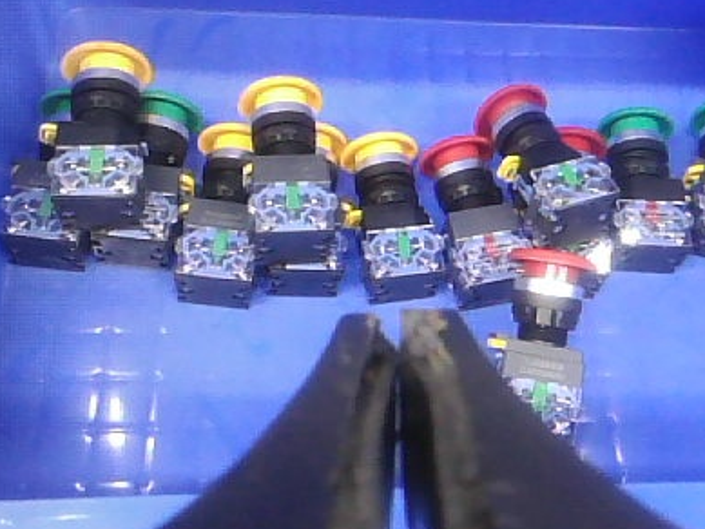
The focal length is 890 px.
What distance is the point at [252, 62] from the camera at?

47.3 cm

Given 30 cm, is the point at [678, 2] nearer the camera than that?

no

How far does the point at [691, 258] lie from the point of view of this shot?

43.3 cm

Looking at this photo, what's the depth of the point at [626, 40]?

49.7 cm

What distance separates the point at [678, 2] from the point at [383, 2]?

16.8 cm

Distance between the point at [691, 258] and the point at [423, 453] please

37.5 cm

